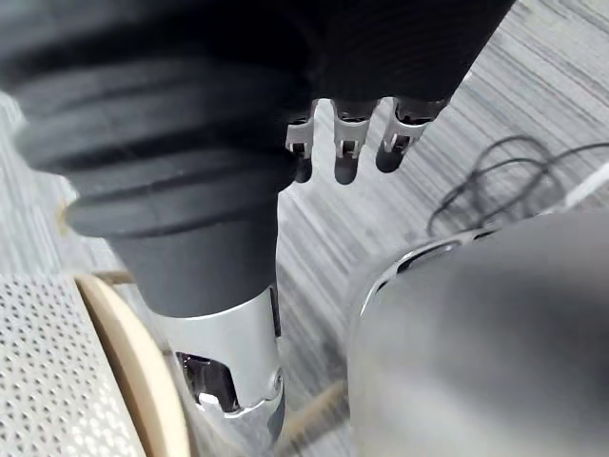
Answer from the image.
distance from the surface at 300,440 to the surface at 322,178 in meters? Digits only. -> 0.592
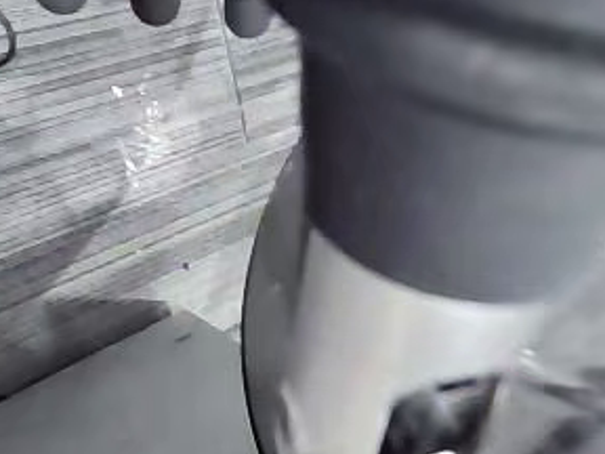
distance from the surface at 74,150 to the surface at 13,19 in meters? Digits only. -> 0.136
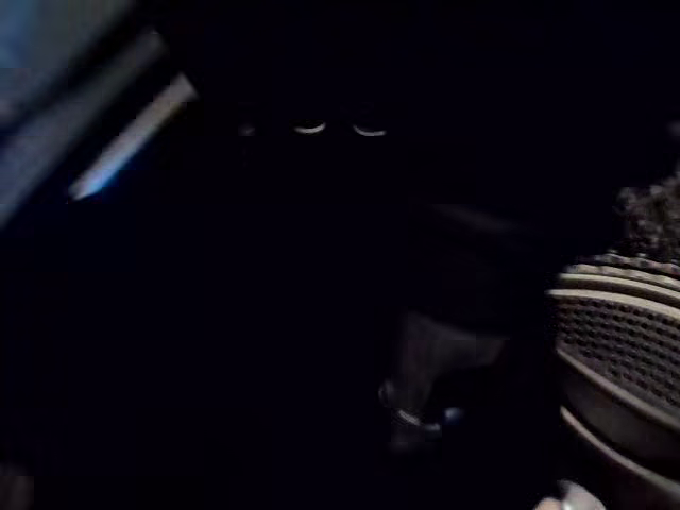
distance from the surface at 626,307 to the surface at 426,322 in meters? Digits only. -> 0.424
